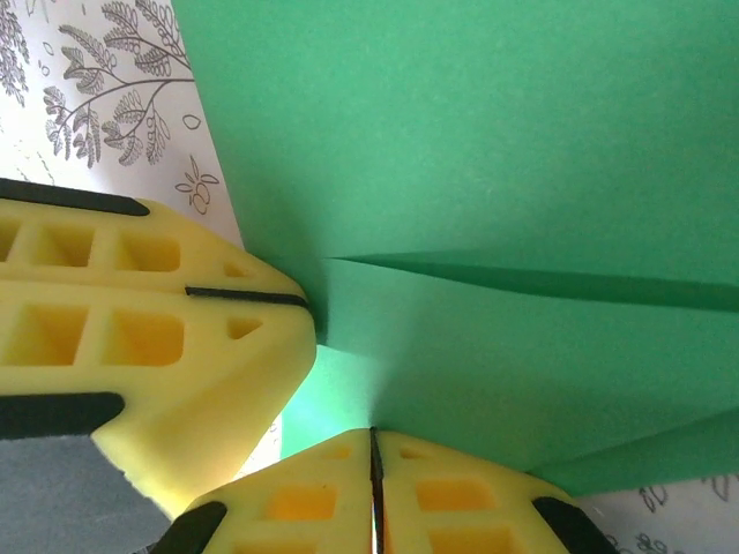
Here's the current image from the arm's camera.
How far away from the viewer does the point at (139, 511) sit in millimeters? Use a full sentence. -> In this image, the depth of the point at (139, 511) is roughly 66 mm.
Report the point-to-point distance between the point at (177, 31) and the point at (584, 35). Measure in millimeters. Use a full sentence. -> The vector from the point at (177, 31) to the point at (584, 35) has a length of 75 mm.
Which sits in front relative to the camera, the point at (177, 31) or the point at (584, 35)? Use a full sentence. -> Comparing how far the point at (177, 31) and the point at (584, 35) are from the camera, the nearer is the point at (584, 35).
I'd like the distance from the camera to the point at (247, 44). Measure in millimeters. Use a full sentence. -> From where the picture was taken, the point at (247, 44) is about 71 mm away.
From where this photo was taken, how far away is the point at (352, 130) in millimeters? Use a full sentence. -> The estimated depth of the point at (352, 130) from the camera is 65 mm.
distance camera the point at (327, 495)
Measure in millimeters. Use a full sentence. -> The distance from the camera to the point at (327, 495) is 69 mm.
